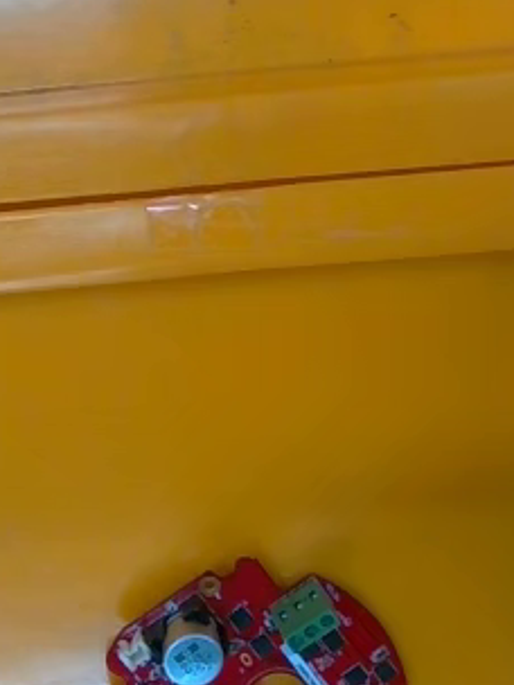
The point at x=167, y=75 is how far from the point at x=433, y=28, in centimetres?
~6.4 centimetres.
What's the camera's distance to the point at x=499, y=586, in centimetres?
~25.4 centimetres.
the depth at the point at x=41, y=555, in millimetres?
~249 millimetres.
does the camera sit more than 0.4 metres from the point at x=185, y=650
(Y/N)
N.
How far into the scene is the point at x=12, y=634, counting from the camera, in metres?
~0.256 metres.
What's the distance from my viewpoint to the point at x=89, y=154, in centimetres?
~15.5 centimetres.
